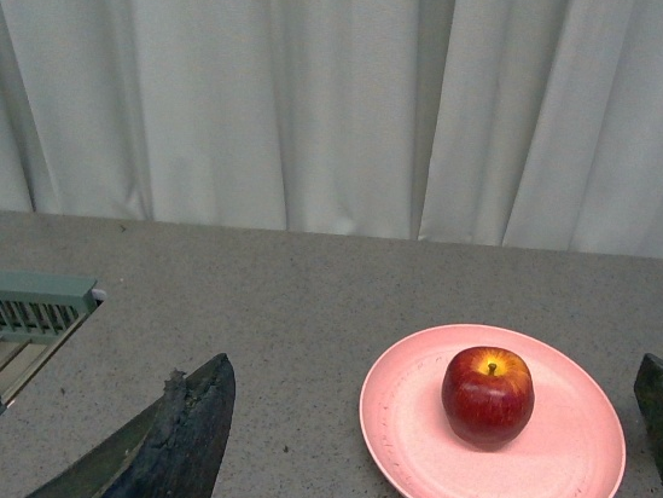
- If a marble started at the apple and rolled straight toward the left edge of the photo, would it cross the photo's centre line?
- Yes
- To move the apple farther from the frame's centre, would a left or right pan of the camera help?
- Left
